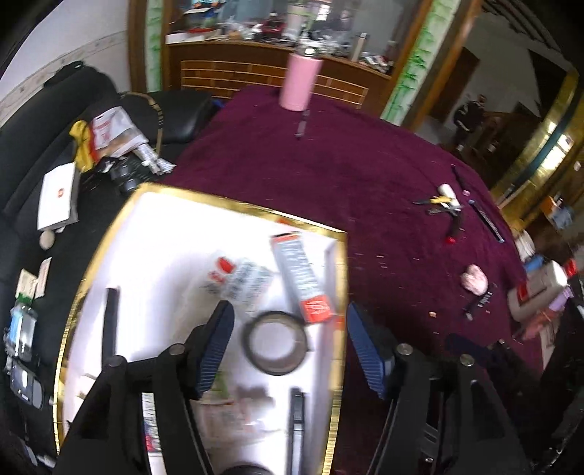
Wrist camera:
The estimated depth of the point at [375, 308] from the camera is 23.9 cm.
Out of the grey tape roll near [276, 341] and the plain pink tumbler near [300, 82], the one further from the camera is the plain pink tumbler.
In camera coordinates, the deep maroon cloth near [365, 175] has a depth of 37.5 cm.
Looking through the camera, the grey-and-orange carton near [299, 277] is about 20.4 cm away.
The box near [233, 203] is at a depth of 21.7 cm.
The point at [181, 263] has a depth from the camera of 20.7 cm.
